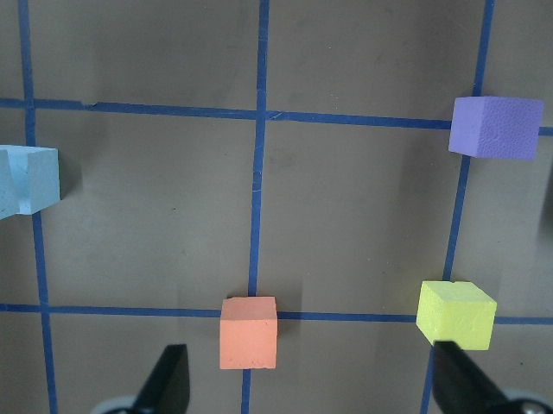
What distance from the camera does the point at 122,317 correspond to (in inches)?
18.96

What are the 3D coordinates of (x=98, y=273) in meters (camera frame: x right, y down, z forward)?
(-0.210, 0.078, 0.468)

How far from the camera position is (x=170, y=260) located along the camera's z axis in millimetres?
468

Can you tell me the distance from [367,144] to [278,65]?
0.426ft

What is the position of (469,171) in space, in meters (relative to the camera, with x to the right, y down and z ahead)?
(0.219, -0.041, 0.460)

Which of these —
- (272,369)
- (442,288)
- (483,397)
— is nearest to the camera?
(483,397)

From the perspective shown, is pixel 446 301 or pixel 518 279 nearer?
pixel 446 301

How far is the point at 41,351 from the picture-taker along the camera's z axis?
0.49 meters

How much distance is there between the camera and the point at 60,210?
1.472 feet

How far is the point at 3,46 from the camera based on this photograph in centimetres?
40.7

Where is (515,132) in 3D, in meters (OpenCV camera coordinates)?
(0.229, -0.072, 0.388)

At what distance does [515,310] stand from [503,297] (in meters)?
0.03

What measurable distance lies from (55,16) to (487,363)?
646 millimetres

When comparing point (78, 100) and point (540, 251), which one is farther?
point (540, 251)

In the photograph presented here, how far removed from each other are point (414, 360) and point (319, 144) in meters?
0.30

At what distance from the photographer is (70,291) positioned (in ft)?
1.54

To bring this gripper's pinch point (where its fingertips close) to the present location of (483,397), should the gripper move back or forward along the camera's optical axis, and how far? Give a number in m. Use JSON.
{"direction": "back", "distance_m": 0.050}

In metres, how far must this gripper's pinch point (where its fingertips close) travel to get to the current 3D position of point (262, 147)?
0.31

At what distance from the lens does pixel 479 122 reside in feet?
1.28

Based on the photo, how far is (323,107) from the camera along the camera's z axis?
436 millimetres

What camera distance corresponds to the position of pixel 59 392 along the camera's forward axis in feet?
1.64

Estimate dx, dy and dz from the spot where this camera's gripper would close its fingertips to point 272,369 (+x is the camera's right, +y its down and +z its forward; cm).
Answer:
(-1.9, 14.8, 34.7)

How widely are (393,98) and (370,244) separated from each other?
0.550ft

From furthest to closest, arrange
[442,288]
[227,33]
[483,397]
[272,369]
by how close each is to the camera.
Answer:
[272,369] > [442,288] > [227,33] > [483,397]

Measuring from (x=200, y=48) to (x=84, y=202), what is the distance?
212 millimetres

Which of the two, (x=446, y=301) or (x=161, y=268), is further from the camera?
(x=161, y=268)

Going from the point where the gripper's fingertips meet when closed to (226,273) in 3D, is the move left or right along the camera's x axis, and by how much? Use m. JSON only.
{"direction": "left", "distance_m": 0.073}
